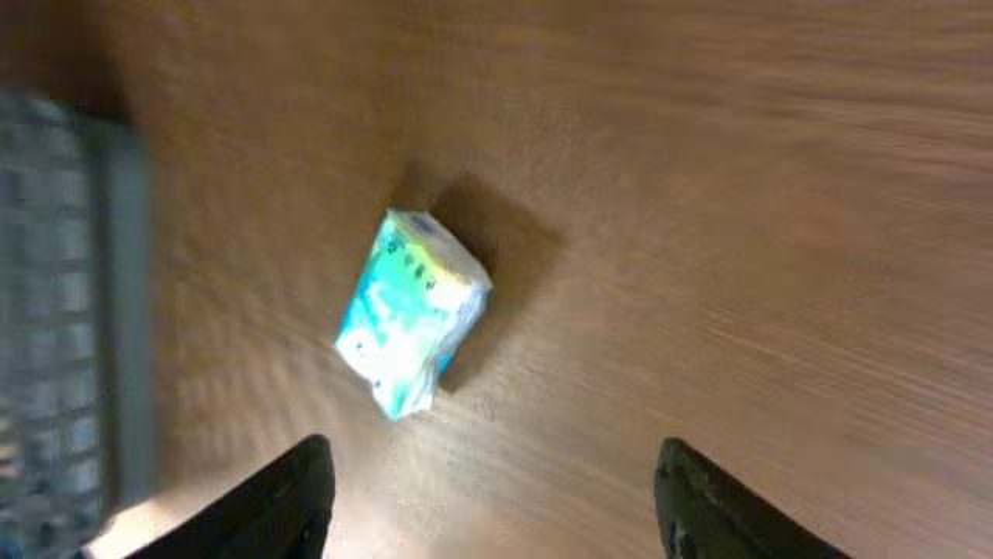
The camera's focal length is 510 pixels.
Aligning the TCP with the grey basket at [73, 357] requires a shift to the left.
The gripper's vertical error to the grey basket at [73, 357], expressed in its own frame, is 12.8 cm down.
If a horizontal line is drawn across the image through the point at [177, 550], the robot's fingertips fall above it.
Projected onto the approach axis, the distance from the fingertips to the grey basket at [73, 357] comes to 22.4 cm.
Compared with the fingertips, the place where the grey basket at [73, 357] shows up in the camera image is higher.
